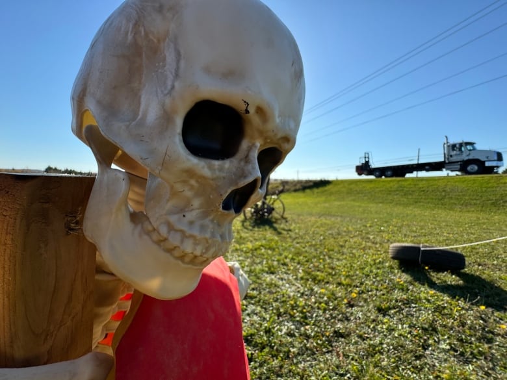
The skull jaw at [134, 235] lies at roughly 22.7 centimetres from the camera.
